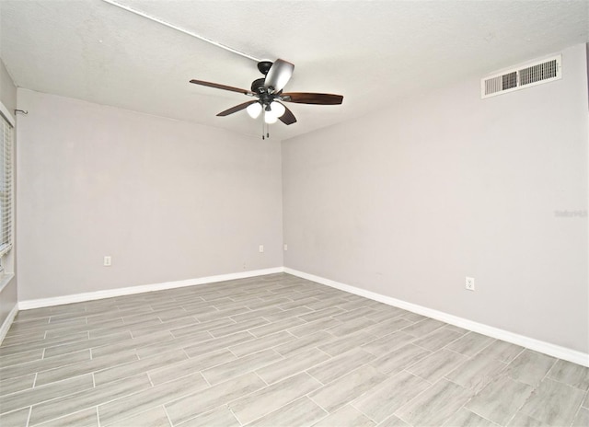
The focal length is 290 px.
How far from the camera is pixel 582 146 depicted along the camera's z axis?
221 cm

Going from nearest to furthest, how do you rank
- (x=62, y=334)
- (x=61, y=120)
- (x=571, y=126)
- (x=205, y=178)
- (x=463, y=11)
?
(x=463, y=11), (x=571, y=126), (x=62, y=334), (x=61, y=120), (x=205, y=178)

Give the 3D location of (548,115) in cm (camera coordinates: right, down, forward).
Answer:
(210, -81, 237)

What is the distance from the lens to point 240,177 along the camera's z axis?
4996mm

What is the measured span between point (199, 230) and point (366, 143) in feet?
9.36

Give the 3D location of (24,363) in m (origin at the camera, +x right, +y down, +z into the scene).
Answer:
(-2.03, 1.13, 2.15)

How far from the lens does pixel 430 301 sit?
3.17 meters

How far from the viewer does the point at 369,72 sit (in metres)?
2.75

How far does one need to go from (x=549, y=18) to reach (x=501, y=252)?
1.83 metres

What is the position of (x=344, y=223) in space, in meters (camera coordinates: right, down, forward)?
(0.74, 0.14, 4.25)

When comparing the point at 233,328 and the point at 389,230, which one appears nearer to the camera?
the point at 233,328

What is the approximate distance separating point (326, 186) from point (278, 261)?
181cm

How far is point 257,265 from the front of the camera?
5.17 metres

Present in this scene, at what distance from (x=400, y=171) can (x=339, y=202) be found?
1107mm

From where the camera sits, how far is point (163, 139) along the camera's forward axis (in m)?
4.21

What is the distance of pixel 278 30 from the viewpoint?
2111mm

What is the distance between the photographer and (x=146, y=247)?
4.09 m

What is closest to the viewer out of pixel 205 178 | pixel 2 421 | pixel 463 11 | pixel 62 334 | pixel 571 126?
pixel 2 421

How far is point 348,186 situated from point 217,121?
2.19 meters

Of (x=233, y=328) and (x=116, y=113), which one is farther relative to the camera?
(x=116, y=113)

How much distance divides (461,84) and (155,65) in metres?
2.99

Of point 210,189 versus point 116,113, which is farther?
point 210,189

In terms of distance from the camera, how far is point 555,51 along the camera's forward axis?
2.33 meters
